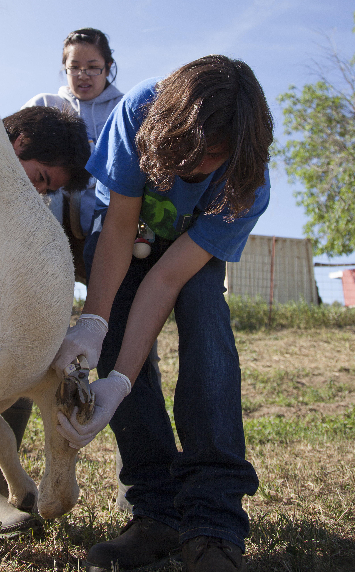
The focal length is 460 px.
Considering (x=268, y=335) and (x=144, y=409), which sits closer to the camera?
(x=144, y=409)

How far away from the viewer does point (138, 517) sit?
173 centimetres

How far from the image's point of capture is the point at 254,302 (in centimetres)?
963

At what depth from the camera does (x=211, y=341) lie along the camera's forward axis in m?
1.63

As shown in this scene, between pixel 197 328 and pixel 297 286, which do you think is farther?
pixel 297 286

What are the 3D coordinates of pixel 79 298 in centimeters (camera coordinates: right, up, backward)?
(-183, -24, -855)

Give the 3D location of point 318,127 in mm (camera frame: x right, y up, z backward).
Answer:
(3614, 4072, -11773)

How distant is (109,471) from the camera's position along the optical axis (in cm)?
253

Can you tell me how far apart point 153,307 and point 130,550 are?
2.82ft

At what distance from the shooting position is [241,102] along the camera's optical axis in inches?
59.4

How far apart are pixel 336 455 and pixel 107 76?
2.76m

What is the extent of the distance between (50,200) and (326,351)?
5986 mm

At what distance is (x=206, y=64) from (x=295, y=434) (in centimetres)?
267

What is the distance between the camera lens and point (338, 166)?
37.4ft

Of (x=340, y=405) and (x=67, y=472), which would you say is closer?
(x=67, y=472)

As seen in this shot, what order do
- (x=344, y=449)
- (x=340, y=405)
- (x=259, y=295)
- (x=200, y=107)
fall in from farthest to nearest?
(x=259, y=295) → (x=340, y=405) → (x=344, y=449) → (x=200, y=107)

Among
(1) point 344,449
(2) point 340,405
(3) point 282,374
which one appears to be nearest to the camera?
(1) point 344,449

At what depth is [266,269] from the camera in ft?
35.7

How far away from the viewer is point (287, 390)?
518cm

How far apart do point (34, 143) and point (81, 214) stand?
1.40 feet

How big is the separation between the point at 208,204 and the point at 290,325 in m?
7.75

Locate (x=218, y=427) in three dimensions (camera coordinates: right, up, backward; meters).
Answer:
(0.13, -0.47, -1.51)

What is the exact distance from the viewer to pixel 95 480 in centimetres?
240
